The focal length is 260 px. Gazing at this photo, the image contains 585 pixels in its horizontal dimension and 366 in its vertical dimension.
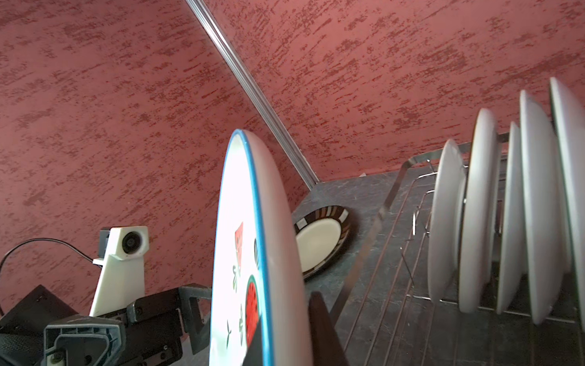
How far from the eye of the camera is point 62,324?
0.21 m

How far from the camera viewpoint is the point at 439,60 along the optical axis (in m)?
0.48

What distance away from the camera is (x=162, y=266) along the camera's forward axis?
0.70 meters

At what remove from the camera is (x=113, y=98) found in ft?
2.18

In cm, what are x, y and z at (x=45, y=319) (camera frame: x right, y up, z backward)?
(-25.3, -12.9, -28.2)

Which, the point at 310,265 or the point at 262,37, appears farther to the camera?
the point at 262,37

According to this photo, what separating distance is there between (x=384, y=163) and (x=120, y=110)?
0.71 metres

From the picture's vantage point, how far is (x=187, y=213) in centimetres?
74.8

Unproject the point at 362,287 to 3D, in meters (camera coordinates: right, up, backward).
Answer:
(0.118, -0.163, -0.466)

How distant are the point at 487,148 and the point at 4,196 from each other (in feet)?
2.72

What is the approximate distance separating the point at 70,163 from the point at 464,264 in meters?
0.77

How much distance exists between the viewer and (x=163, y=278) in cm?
70.5

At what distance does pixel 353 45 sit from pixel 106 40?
0.63m

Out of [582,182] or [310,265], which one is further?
[310,265]

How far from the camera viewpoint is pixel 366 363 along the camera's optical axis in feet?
1.17

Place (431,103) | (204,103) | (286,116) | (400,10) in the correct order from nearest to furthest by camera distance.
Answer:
(400,10) → (431,103) → (204,103) → (286,116)

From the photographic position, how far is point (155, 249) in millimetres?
699

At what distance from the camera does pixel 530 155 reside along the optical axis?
0.19m

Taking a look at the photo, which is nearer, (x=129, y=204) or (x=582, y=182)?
(x=582, y=182)

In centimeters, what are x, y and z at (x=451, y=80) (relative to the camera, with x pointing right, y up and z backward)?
(30.3, 18.5, -49.5)

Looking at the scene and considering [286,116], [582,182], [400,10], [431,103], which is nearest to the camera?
[582,182]

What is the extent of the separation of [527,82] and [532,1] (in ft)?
0.39

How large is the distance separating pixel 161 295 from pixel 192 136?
21.69 inches
